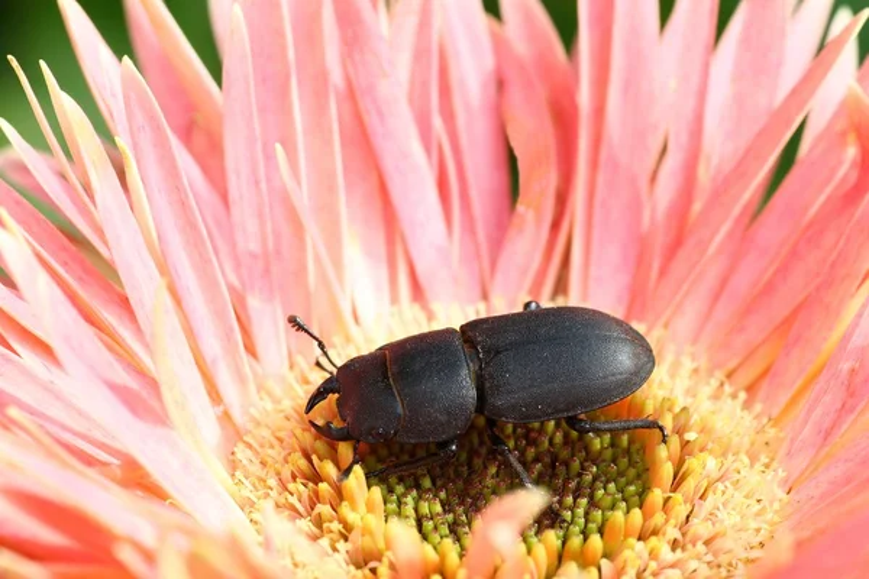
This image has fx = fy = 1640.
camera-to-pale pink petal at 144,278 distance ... 10.8 centimetres
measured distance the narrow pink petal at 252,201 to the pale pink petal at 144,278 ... 1.6 centimetres
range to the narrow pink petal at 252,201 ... 12.2 centimetres
